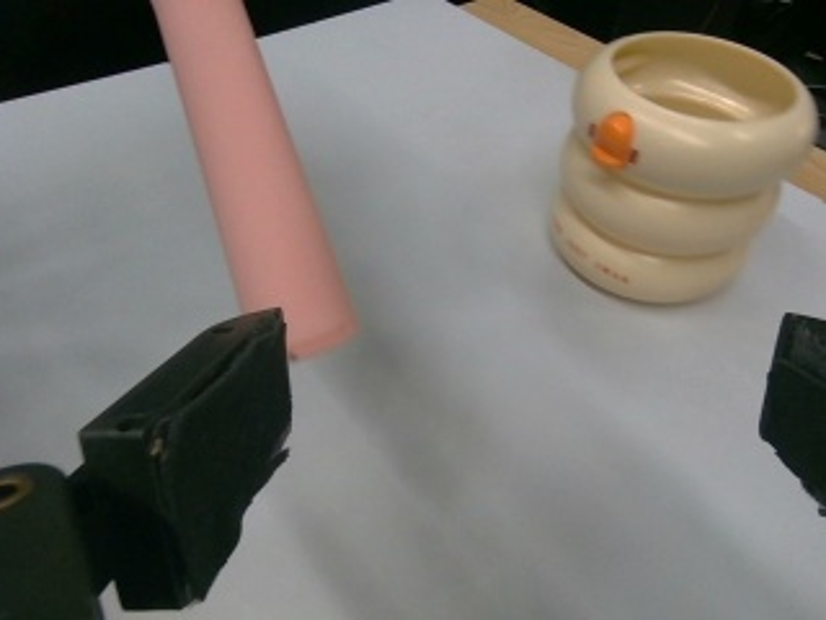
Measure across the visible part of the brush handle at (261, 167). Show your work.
Actual size ≈ 2.7 cm
Endpoints: (207, 187), (294, 156)
Size in the image = sqrt((294 - 207)^2 + (187 - 156)^2) = 92 px
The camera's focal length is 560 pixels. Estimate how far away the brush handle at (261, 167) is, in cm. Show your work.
Depth = focal length * actual size / size in the image = 560 * 2.7 / 92 = 16.4 cm
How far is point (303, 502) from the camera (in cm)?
20.8
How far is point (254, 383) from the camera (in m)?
0.079
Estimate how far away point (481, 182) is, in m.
0.341
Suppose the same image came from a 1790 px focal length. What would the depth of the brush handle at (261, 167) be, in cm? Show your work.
Depth = focal length * actual size / size in the image = 1790 * 2.7 / 92 = 52.5 cm
